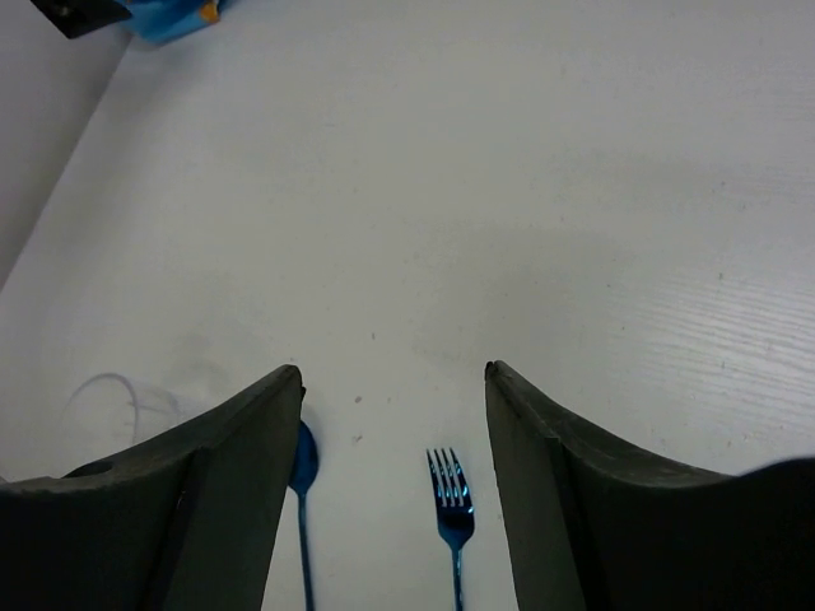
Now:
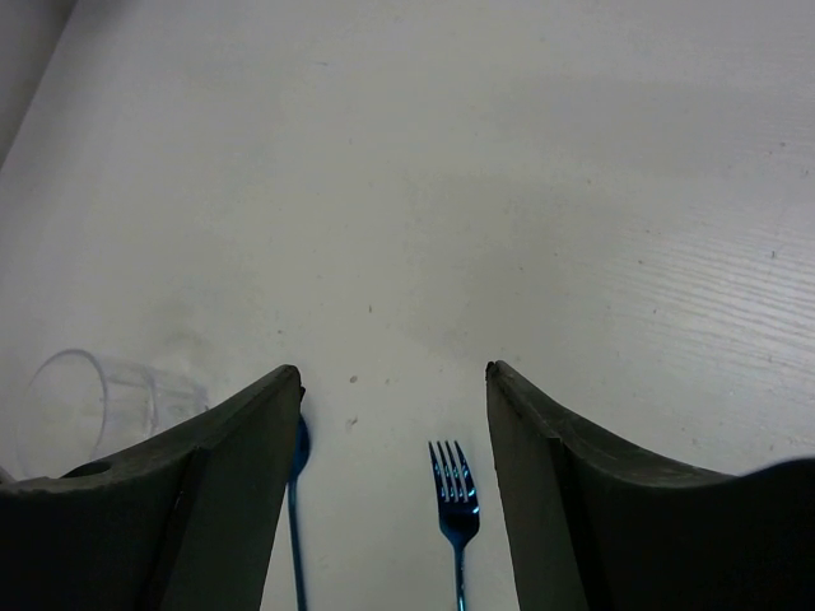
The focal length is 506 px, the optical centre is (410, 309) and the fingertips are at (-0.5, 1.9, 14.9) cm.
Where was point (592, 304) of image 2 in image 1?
[569, 323]
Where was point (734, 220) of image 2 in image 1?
[686, 248]
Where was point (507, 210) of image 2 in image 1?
[494, 246]
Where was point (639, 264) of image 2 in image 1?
[608, 287]
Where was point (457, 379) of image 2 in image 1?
[453, 396]
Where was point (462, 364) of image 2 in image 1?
[457, 382]
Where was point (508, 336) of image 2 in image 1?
[499, 353]
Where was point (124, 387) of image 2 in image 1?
[149, 412]
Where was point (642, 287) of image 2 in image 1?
[612, 307]
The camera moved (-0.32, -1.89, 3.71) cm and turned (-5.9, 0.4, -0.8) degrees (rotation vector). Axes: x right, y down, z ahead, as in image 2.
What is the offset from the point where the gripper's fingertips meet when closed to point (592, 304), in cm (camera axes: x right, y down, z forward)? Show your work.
Same point in image 1: (569, 323)
Lens distortion: small
With the camera's turn undone = (569, 323) rotated by (5.9, -0.4, 0.8) degrees = (566, 273)
Shift in y = 273 - 304 = -31 px
Pixels from centre = 273 - 309 = -36 px
Depth = (focal length × move down - pixels from centre × move ahead) / shift = (506 × (-1.89) - (-36) × 3.71) / (-31) = (-956.34 - (-133.56)) / (-31) = -822.78 / (-31) = 26.5 cm
Right of the camera = (x - centre x) × depth / focal length = (592 - 410) × 26.5 / 506 = 9.5 cm
Down from the camera = (y - centre y) × depth / focal length = (304 - 309) × 26.5 / 506 = -0.3 cm
From the fingertips = (right, down, depth) - fingertips = (9.5, -0.3, 26.5) - (-0.5, 1.9, 14.9) = (10.0, -2.2, 11.6) cm
Is that point where the fingertips would close? no
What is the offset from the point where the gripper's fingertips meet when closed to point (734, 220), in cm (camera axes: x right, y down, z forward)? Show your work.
Same point in image 1: (686, 248)
Lens distortion: small
With the camera's turn undone = (686, 248) rotated by (5.9, -0.4, 0.8) degrees = (687, 199)
Shift in x = 687 - 734 = -47 px
Pixels from centre = 687 - 410 = 277 px
Depth = (focal length × move right - pixels from centre × move ahead) / shift = (506 × (-0.32) - 277 × 3.71) / (-47) = (-161.92 - 1027.67) / (-47) = -1189.59 / (-47) = 25.3 cm
Right of the camera ≈ 16.5 cm
Down from the camera ≈ -4.5 cm
From the fingertips = (right, down, depth) - fingertips = (16.5, -4.5, 25.3) - (-0.5, 1.9, 14.9) = (17.0, -6.4, 10.4) cm
Is that point where the fingertips would close? no
